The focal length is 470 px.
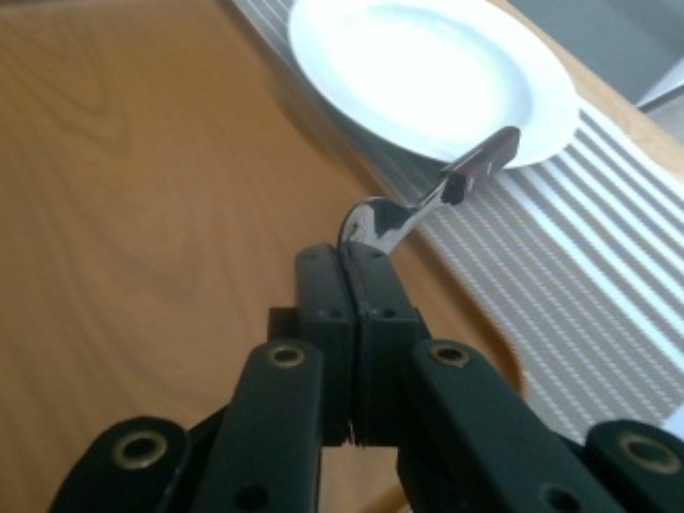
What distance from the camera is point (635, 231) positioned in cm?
33.5

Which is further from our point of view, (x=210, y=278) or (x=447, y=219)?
(x=447, y=219)

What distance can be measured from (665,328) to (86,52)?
396 mm

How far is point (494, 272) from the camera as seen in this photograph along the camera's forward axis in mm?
279

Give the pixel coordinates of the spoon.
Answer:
(428, 199)

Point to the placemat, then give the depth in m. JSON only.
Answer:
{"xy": [593, 236], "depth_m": 0.321}

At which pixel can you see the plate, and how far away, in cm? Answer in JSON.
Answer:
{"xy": [422, 69], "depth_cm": 35.4}

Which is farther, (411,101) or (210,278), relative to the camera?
(411,101)

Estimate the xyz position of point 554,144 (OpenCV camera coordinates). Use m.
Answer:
(0.137, -0.073, 0.316)

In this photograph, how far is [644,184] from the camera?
0.369m

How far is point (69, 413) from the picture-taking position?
6.89 inches

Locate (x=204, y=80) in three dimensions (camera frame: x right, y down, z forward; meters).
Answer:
(-0.091, -0.116, 0.296)

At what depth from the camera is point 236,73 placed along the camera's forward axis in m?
0.307

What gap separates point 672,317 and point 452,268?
15.1cm

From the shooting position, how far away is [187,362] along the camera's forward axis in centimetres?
19.9

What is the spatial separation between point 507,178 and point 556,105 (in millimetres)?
71

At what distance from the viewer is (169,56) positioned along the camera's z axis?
0.301 metres

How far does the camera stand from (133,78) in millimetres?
280

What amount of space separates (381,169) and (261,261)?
10.5 centimetres

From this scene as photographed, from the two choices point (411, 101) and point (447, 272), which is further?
point (411, 101)
